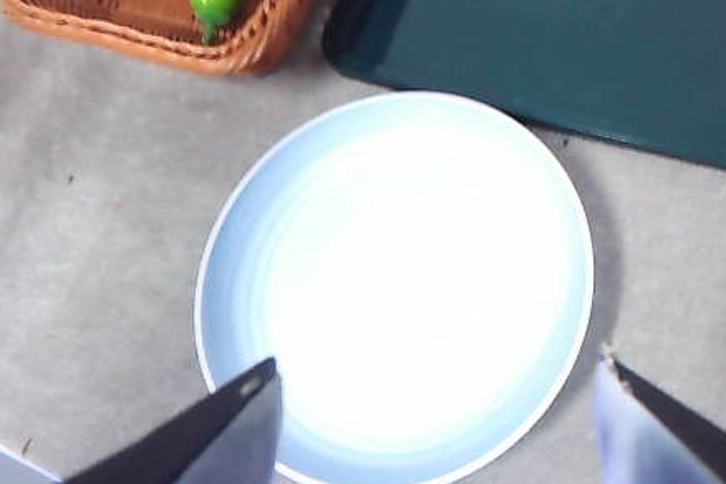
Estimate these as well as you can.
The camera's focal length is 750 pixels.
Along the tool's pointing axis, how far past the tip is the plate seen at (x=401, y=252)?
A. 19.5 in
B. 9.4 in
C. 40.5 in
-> B.
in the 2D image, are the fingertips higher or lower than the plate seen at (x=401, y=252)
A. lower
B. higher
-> A.
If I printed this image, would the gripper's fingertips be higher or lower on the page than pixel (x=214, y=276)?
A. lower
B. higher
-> A.
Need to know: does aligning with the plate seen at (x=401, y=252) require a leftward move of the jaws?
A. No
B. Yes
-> B.
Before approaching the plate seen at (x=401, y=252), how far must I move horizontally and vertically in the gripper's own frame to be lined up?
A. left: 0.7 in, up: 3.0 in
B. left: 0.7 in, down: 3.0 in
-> B.
